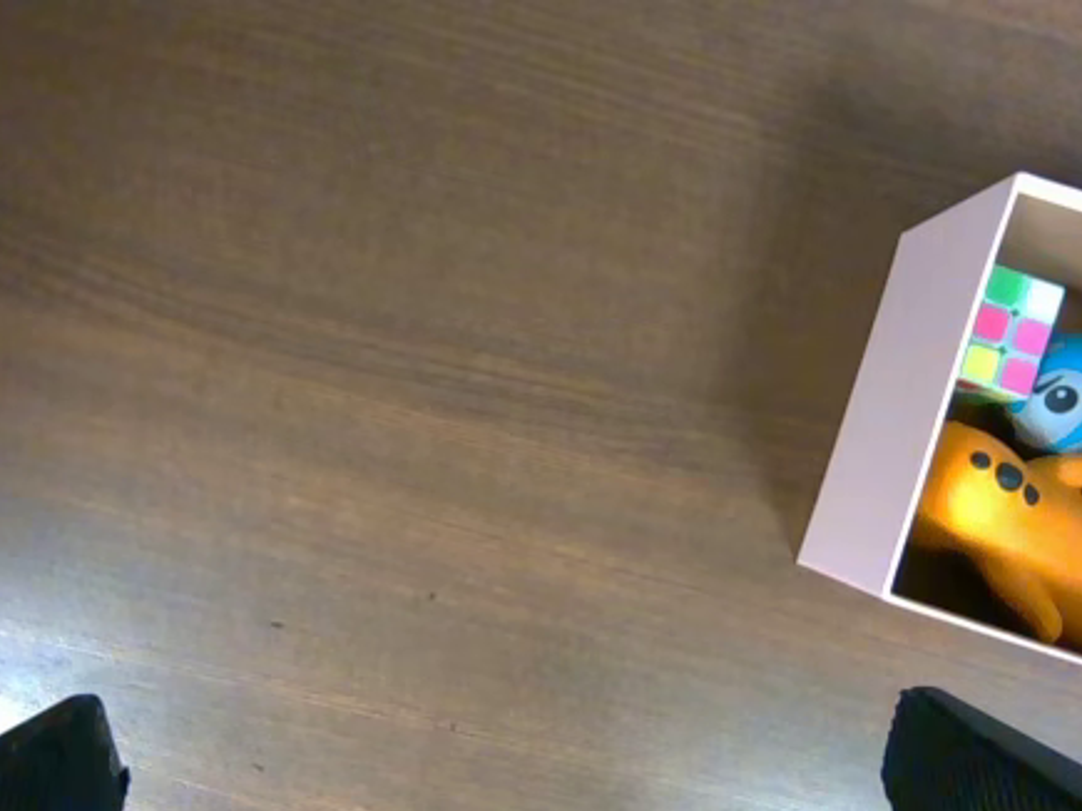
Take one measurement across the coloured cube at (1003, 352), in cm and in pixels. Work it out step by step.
Physical span ≈ 6.0 cm
Edge pixels: (989, 395), (1029, 275)
Apparent span = √((1029 − 989)² + (395 − 275)²) = 126 px
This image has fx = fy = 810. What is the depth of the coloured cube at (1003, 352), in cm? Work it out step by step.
Depth = focal length × physical span ÷ apparent span = 810 × 6.0 ÷ 126 = 38.6 cm
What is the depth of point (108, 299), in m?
0.437
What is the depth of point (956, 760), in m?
0.082
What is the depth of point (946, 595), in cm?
42.8
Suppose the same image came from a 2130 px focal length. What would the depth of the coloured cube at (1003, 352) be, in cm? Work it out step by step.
Depth = focal length × physical span ÷ apparent span = 2130 × 6.0 ÷ 126 = 101.4 cm
